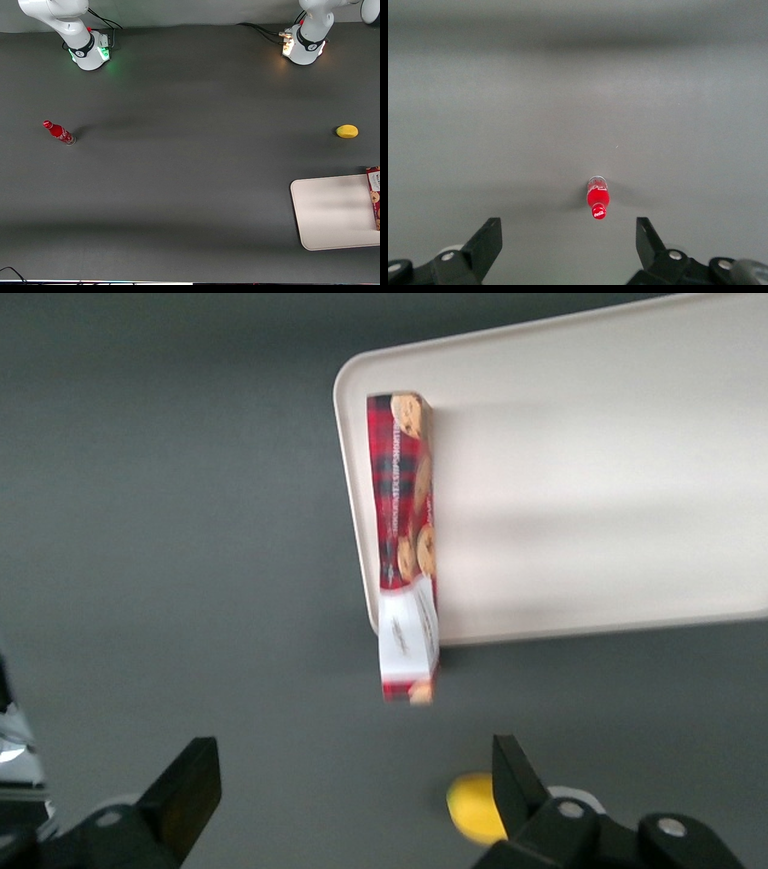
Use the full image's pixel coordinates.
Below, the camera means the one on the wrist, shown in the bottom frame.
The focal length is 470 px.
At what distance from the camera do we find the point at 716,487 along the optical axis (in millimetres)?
359

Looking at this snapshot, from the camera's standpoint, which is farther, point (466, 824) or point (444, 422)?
point (466, 824)

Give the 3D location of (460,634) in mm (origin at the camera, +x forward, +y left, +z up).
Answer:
(418, -69, -47)

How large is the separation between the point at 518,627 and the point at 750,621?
18.7 centimetres

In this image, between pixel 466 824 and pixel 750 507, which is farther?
pixel 466 824

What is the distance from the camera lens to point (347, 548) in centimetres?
40.8

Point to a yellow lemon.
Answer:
[473,805]

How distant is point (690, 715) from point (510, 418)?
1.001 feet

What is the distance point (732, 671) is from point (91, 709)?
2.011 feet

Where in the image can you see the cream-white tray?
(601,472)

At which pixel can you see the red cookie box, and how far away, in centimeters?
[403,539], 32.4 centimeters

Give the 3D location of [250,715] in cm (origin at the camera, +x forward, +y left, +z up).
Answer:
(46.9, 13.3, -13.5)

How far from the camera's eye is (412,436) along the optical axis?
30.3 cm

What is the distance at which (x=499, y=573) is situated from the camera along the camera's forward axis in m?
0.398

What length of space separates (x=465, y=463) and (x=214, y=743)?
29.6cm

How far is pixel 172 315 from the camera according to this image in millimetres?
379

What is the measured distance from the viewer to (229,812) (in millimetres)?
502

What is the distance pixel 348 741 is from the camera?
0.464 m

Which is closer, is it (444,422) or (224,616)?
(444,422)

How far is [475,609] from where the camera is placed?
409mm
